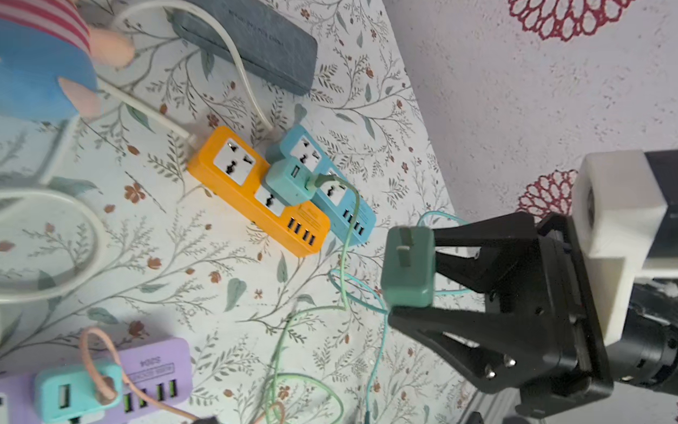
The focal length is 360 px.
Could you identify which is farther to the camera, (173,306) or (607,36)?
(607,36)

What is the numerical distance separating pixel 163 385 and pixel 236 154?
0.650 ft

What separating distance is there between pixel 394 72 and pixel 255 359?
1.491 ft

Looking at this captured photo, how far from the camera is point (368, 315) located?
47.3 centimetres

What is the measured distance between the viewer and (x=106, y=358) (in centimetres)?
25.7

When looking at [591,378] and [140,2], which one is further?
[140,2]

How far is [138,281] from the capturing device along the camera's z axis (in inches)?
12.60

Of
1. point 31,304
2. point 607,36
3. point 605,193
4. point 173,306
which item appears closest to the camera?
point 605,193

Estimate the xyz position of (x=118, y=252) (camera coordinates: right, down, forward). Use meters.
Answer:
(-0.180, 0.032, 0.316)

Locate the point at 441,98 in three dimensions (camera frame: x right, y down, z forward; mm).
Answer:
(203, -209, 714)

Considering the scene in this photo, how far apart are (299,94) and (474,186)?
41.3cm

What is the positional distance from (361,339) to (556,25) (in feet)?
1.73

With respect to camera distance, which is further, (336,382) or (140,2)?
(336,382)

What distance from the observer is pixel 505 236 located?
0.21 meters

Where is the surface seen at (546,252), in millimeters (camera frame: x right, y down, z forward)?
(117, 21, 195)

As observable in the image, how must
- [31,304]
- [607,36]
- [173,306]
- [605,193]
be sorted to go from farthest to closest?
[607,36], [173,306], [31,304], [605,193]

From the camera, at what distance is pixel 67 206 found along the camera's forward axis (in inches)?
11.79

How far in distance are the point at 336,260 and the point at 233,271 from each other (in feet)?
0.44

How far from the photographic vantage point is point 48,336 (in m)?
0.28

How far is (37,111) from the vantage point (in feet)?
0.80

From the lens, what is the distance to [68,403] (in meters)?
0.22

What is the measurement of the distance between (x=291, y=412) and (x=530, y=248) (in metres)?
0.30

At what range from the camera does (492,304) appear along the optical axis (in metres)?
0.23
